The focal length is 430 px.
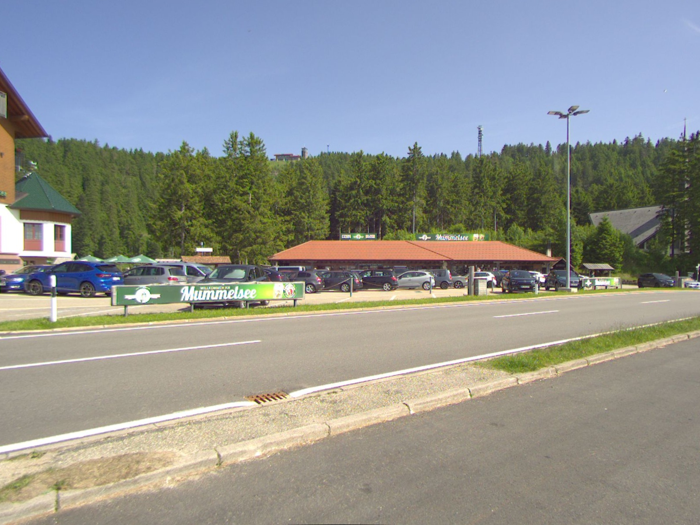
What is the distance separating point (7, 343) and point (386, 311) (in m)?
9.34

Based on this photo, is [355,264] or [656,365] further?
[355,264]

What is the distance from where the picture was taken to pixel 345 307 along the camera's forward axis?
47.5 ft

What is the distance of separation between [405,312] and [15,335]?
955cm

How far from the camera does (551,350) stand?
22.5ft

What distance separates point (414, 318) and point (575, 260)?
215ft

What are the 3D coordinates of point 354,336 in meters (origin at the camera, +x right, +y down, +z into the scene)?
(0.09, 1.43, 8.64)

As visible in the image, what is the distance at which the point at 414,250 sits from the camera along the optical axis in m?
61.3

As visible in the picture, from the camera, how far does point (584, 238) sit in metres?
71.4

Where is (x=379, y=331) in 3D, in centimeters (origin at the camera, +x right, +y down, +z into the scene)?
(62, 142, 923)

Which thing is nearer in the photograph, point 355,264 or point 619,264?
point 355,264

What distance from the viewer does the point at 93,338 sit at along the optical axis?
816 centimetres

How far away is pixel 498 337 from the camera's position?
8.84m

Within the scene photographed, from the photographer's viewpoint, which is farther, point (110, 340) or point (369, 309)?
point (369, 309)

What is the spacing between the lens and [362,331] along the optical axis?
9257 mm

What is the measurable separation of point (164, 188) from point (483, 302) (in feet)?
185

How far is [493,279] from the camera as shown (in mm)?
38908

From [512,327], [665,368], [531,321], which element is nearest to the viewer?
[665,368]

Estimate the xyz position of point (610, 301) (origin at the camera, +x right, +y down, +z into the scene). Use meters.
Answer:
(11.02, 1.59, 18.48)

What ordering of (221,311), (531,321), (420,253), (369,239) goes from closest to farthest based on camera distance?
(531,321) → (221,311) → (420,253) → (369,239)

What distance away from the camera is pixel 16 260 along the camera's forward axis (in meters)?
33.7

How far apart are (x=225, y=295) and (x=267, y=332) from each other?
4633mm

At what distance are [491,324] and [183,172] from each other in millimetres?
60738
